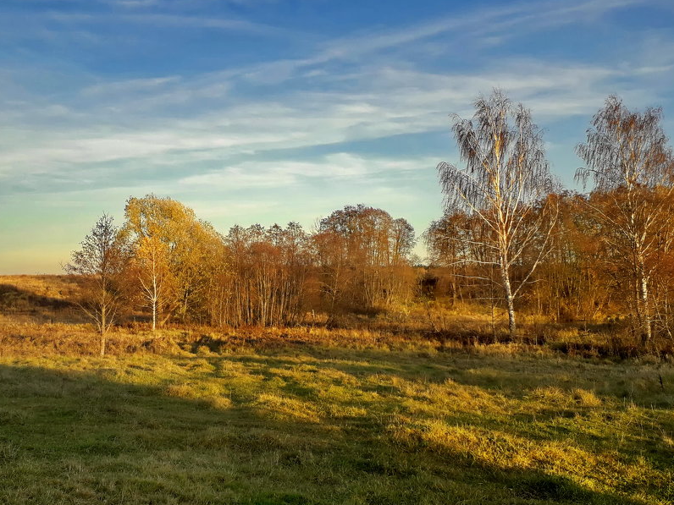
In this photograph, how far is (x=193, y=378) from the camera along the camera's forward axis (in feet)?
57.7

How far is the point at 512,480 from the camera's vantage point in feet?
26.3

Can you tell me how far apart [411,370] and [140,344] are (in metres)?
14.7

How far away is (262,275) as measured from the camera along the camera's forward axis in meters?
37.4

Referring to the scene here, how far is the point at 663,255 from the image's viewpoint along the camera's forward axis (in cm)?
2593

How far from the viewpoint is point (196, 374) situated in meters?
18.6

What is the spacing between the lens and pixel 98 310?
75.3 feet

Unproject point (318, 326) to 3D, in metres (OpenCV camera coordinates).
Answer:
(-1.45, 5.40, 36.77)

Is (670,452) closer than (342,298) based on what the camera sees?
Yes

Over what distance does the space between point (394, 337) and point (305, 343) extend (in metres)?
5.19

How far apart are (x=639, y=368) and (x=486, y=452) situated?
14031 millimetres

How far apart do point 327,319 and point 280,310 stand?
13.5 ft

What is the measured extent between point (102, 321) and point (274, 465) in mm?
16593

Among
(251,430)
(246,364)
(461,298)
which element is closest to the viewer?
(251,430)

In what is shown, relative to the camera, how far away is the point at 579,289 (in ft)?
129

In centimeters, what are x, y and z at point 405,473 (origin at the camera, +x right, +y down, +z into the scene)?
(106, 356, 824)

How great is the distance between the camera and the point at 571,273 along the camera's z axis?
133 ft

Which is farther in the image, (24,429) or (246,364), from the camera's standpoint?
(246,364)

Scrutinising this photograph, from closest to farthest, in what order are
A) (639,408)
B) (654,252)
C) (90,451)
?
(90,451), (639,408), (654,252)

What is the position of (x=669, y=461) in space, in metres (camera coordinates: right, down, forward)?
(5.31, 3.40, 8.88)

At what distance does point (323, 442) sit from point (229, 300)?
28.6 meters

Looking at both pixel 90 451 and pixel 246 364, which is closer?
pixel 90 451

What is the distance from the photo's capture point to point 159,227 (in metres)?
35.6
